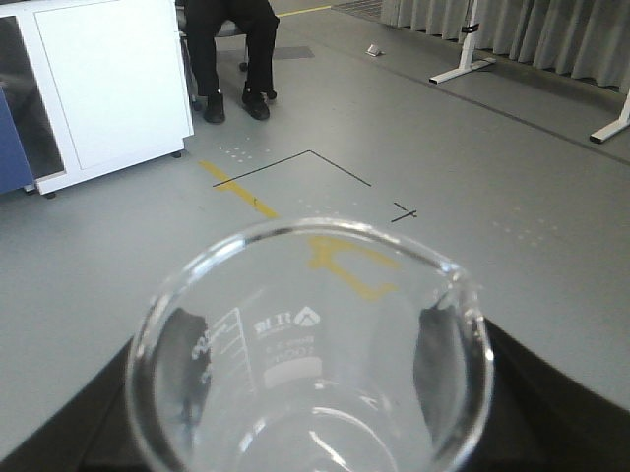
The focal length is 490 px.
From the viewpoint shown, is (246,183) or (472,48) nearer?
(246,183)

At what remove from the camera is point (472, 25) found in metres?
3.10

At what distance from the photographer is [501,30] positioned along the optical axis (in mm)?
3437

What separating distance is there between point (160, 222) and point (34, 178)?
0.54 metres

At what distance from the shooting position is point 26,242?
1.77 m

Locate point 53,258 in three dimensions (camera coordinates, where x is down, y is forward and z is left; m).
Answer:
(0.134, 1.701, 0.901)

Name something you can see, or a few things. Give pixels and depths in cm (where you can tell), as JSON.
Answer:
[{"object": "clear glass beaker", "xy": [316, 354]}, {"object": "grey floor", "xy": [512, 197], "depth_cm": 208.0}]

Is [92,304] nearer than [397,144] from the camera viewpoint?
Yes

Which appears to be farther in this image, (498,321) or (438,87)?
(438,87)

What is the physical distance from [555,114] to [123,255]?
240.6 cm

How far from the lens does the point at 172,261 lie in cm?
170.4

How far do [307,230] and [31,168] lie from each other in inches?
82.89

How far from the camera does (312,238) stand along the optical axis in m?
0.12

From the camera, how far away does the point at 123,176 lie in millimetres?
2146

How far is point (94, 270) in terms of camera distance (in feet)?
5.43

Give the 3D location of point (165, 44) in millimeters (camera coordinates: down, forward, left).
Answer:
(-709, 1984, 599)

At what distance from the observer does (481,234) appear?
1.87m

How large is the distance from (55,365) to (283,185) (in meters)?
1.10
